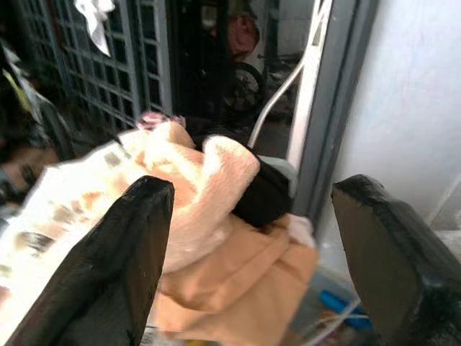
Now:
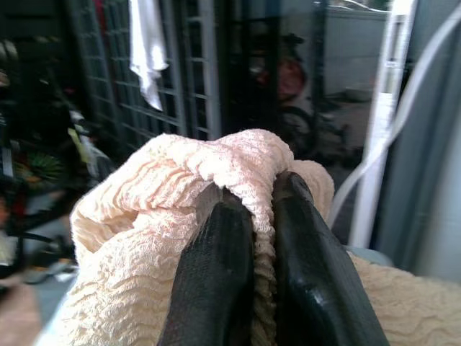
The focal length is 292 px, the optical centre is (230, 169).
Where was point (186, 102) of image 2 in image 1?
[135, 48]
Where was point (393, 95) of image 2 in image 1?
[320, 47]
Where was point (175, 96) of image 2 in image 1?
[124, 41]
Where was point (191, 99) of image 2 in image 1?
[141, 45]
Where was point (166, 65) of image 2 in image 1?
[113, 6]
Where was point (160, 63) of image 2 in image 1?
[107, 4]
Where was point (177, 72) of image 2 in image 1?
[125, 15]
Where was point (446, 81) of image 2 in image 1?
[351, 36]
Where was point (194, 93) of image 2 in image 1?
[144, 38]
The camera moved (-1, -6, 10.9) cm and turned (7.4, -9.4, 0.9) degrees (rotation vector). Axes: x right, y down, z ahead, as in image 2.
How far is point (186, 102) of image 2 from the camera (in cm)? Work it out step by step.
Same point in image 1: (135, 48)
Lens distortion: small
Without the rotation = (135, 48) rotated by (-7.4, 9.4, -0.9) degrees = (187, 95)
Parallax in y = 95 − 102 = -7 px, too small to triangulate
Estimated depth ≈ 114.4 cm
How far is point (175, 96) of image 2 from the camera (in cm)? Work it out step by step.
Same point in image 1: (124, 41)
Lens distortion: small
Without the rotation = (124, 41) rotated by (-7.4, 9.4, -0.9) degrees = (178, 89)
Parallax in y = 89 − 96 = -7 px, too small to triangulate
Estimated depth ≈ 116.1 cm
